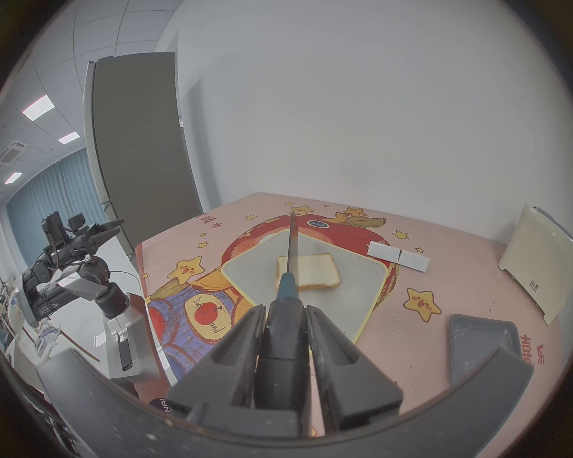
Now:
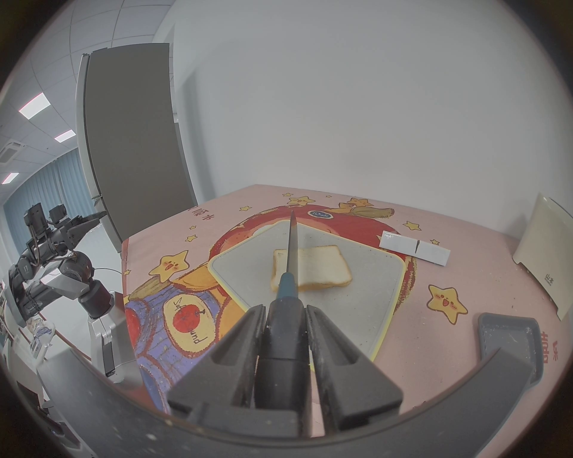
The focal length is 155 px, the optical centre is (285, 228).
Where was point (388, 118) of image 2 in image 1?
[382, 134]
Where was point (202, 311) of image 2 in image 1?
[219, 307]
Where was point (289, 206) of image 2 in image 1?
[290, 215]
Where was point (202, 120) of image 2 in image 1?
[207, 128]
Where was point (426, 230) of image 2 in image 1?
[413, 239]
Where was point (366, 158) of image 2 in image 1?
[361, 171]
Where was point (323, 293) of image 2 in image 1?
[316, 293]
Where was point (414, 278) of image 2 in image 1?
[394, 282]
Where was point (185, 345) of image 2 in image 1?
[206, 334]
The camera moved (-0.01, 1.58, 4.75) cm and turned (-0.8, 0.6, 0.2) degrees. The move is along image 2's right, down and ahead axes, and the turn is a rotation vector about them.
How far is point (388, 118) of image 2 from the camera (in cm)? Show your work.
In image 1: (382, 134)
Lens distortion: too large to triangulate
Depth: about 30.8 cm
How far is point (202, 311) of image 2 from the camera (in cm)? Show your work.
In image 1: (219, 307)
Lens distortion: too large to triangulate
Depth: about 16.3 cm
